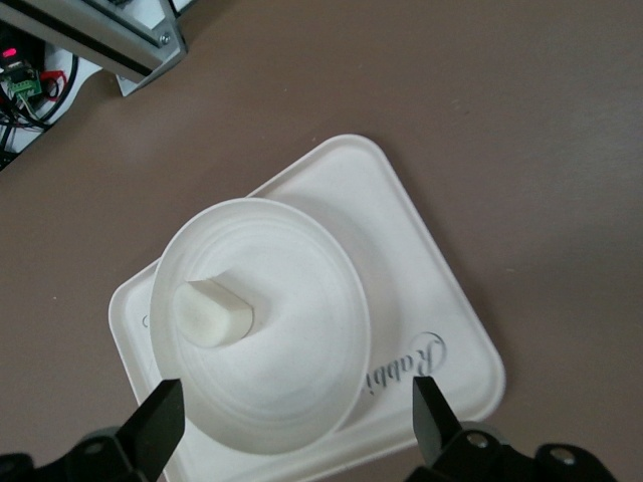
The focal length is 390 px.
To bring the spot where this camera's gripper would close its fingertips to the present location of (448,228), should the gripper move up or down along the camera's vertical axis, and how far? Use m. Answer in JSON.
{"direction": "up", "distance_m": 0.070}

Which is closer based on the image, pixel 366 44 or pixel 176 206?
pixel 366 44

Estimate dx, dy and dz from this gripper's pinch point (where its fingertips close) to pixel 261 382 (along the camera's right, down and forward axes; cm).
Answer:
(-4.1, 5.7, 16.1)

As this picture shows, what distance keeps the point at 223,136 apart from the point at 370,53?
5.60 inches

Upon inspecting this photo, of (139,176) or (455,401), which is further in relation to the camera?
(139,176)

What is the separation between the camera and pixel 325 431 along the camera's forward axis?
0.30m

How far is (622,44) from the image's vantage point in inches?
9.19

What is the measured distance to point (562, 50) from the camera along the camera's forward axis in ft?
0.80

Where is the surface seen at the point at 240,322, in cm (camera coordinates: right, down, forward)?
(-6.5, 6.2, 30.2)

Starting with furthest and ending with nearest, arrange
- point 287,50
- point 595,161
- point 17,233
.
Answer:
point 17,233 > point 287,50 > point 595,161

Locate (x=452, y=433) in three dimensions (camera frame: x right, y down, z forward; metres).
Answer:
(0.037, 0.055, 0.112)

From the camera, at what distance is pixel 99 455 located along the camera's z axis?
0.10m

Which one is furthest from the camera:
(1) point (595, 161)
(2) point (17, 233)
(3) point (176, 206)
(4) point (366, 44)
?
(2) point (17, 233)

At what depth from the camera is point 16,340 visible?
45.6cm

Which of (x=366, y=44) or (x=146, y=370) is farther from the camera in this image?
(x=146, y=370)

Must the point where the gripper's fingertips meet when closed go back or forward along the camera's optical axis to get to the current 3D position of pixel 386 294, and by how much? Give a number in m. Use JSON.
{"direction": "forward", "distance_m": 0.120}

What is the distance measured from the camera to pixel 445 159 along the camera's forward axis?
271mm

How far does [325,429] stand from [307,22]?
32.4 cm

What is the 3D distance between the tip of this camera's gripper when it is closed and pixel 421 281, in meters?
0.14

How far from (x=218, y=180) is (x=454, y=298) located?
22.1 centimetres

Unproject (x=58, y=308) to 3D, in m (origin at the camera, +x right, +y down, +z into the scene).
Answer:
(-0.295, 0.074, 0.429)

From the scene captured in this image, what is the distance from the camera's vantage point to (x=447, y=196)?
10.66 inches

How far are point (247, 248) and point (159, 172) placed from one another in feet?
0.42

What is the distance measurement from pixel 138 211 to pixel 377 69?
0.26 meters

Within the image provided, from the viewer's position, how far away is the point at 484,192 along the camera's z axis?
26.1 centimetres

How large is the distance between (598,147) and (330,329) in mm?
217

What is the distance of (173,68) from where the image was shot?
14.44 inches
